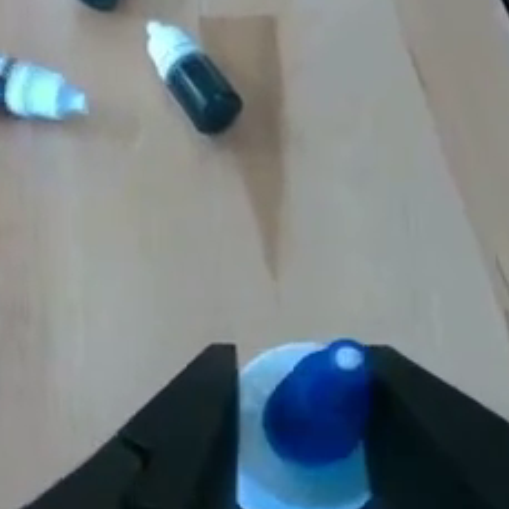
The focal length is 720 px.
A gripper closing on the blue cap at (316, 407) needs an opening of about 1.4 cm.
The straight-line distance between the blue-capped bottle at (301, 478) and the blue cap at (316, 407) is 1.3 cm.
